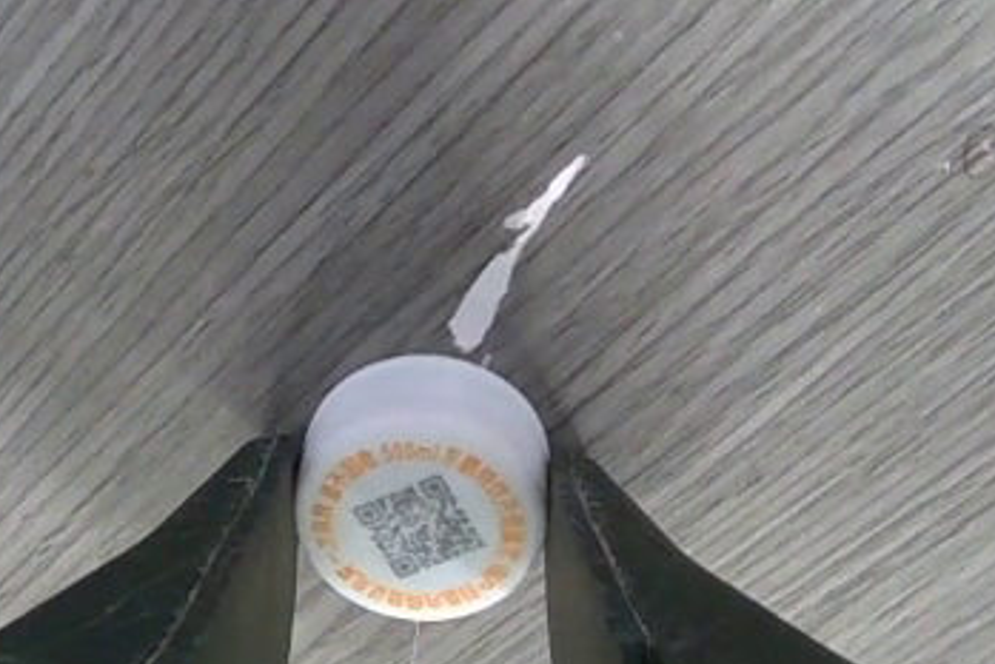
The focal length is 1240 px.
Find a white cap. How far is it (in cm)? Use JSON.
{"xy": [423, 445], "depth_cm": 13.8}
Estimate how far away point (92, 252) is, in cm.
14.1
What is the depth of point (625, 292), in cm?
13.8
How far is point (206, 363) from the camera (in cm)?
14.7
